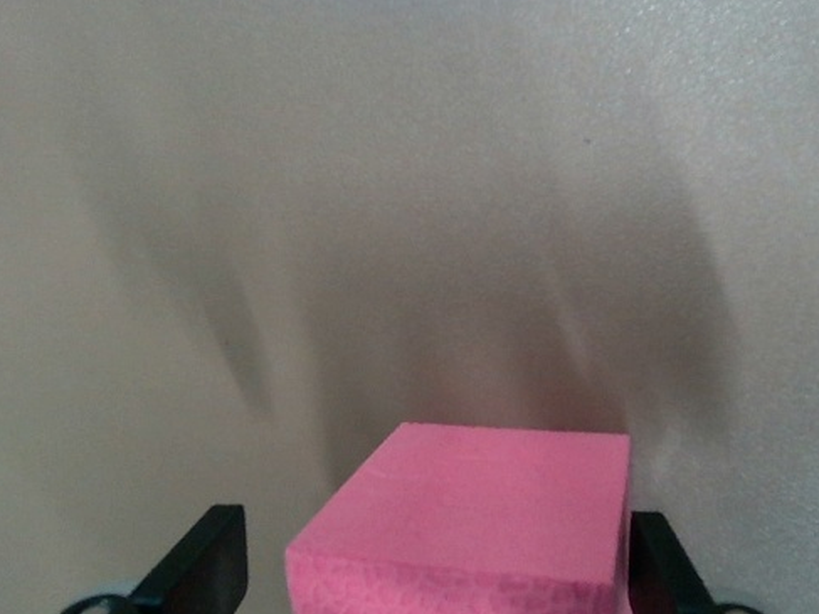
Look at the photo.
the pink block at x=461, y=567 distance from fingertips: 0.052 m
